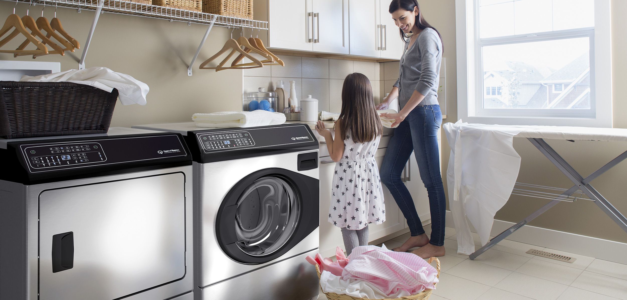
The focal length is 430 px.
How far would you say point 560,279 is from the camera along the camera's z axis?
2.26 metres

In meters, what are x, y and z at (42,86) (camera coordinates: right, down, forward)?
(-0.86, -0.20, 1.36)

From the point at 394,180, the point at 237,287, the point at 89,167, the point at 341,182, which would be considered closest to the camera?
the point at 89,167

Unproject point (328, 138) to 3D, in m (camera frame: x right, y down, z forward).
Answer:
(0.08, -0.06, 2.16)

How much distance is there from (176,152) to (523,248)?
2303mm

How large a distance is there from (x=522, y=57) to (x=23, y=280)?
118 inches

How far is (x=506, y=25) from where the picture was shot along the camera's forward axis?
2986 mm

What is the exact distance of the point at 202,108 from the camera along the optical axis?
2.36 metres

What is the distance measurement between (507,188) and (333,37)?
1.34 meters

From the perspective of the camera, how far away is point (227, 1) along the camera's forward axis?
2.10 metres

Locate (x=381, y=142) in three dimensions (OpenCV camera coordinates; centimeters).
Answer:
(41, -5, 260)

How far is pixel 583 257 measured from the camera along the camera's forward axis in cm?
260

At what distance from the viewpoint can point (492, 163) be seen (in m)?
2.31

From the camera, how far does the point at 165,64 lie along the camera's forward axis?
85.9 inches

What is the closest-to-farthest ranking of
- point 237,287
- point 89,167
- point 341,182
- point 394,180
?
point 89,167 < point 237,287 < point 341,182 < point 394,180

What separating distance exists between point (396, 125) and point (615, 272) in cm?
144

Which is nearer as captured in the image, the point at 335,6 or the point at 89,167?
the point at 89,167

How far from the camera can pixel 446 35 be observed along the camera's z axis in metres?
3.18

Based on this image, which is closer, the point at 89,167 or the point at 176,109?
the point at 89,167

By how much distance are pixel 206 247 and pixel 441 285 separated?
4.11 feet

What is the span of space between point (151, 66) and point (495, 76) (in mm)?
2312

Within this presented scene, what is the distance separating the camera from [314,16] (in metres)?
2.54

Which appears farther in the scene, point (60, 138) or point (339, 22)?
point (339, 22)
